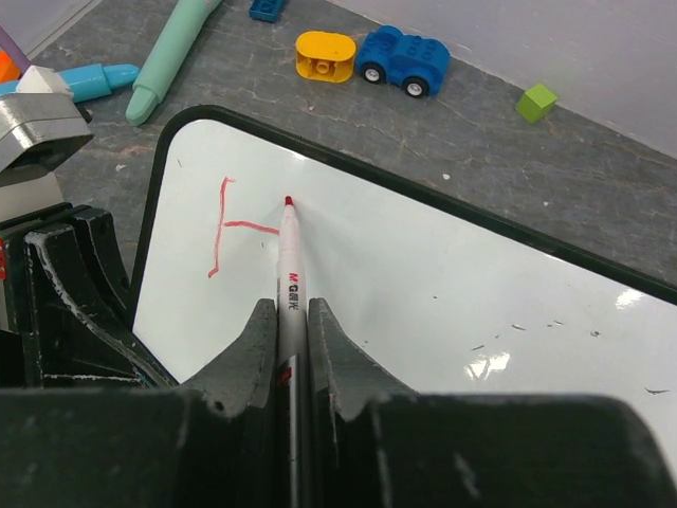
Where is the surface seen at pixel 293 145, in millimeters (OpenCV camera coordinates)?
(-18, -43, 180)

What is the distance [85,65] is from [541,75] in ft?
1.64

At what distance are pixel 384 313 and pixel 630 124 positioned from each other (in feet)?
1.43

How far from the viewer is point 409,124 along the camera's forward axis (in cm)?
48.7

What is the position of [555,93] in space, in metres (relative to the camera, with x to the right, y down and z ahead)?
(0.229, -0.170, 0.503)

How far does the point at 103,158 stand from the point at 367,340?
1.228 ft

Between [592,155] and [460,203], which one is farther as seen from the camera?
[592,155]

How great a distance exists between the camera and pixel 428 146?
477 mm

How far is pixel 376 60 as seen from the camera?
1.577 ft

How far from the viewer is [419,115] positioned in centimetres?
49.2

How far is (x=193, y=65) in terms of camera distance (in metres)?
0.50

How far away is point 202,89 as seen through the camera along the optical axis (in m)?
0.49

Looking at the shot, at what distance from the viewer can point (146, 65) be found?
45.9 cm

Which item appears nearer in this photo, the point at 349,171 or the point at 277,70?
the point at 349,171

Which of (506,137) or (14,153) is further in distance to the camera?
(506,137)

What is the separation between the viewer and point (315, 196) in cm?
18.5

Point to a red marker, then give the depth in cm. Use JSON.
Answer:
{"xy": [290, 259], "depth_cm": 15.0}

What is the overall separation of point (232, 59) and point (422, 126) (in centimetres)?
22.5
